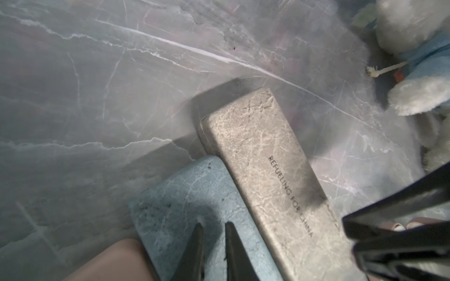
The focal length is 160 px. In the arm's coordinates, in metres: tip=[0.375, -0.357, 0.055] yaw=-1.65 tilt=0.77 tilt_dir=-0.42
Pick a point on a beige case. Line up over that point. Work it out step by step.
Beige case: at (246, 133)
Going straight down, the gripper lands at: (217, 227)
Gap right in the image: about 0.022 m
Gap up in the image: about 0.059 m
Image right, in the arm's axes = (cos(yaw), sin(yaw)) = (cos(-1.65), sin(-1.65)) = (-0.079, -0.997)
Image up, in the arm's axes = (-sin(yaw), cos(yaw)) = (0.997, -0.079)
Move = gap right * image right + gap up * image up = 0.022 * (-0.079, -0.997) + 0.059 * (0.997, -0.079) = (0.057, -0.027) m
Target = tip + move = (0.375, -0.357) + (0.057, -0.027) = (0.432, -0.384) m
Length of the move = sqrt(0.057^2 + (-0.027)^2) = 0.063 m
Lined up to begin with (within 0.02 m)? 0.063 >= 0.02, so no
